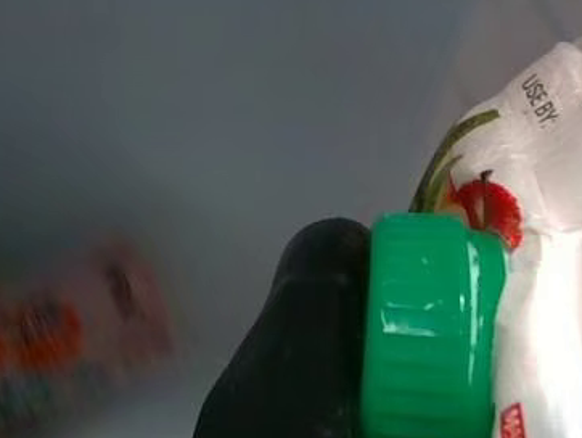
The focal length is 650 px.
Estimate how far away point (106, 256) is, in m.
0.222
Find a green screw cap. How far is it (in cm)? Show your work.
Position in the image: (431, 343)
Edge pixels: (363, 352), (493, 361)
Size in the image = sqrt((493 - 363)^2 + (361 - 352)^2) = 130 px
Real size ≈ 1.3 cm
Depth = focal length * real size / size in the image = 650 * 1.3 / 130 = 6.5 cm
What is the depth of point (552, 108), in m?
0.078
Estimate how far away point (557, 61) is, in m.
0.083
